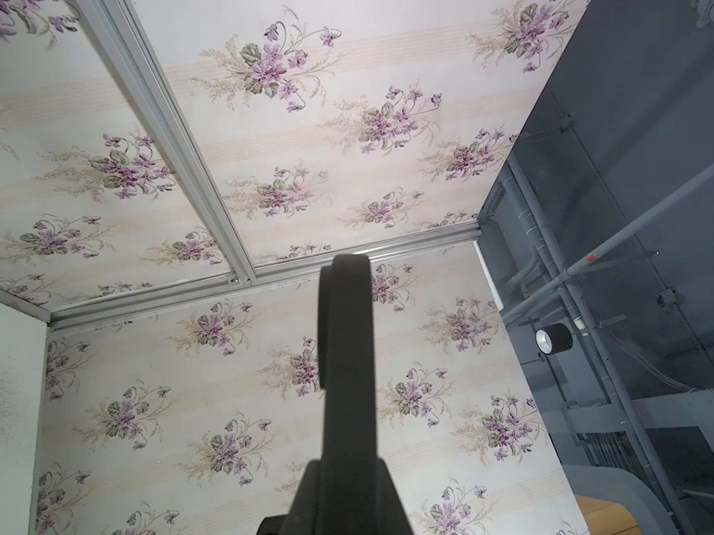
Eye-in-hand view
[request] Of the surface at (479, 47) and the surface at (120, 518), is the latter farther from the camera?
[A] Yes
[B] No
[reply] A
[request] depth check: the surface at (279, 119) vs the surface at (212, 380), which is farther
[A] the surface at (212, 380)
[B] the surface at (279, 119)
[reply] A
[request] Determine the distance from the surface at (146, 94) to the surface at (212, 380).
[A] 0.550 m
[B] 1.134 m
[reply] A
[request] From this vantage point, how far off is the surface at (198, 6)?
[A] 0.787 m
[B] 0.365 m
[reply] B
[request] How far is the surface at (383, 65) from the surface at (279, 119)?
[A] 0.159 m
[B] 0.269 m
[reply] A
